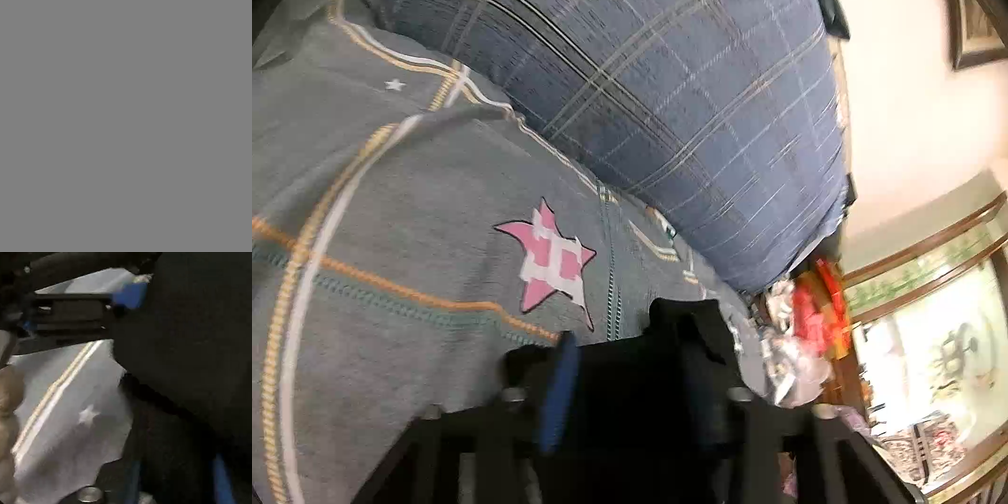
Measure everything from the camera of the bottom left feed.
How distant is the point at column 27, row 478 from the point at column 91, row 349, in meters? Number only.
0.136
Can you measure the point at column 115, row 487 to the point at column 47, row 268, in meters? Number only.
0.088
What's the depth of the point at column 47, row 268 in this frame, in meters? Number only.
0.115
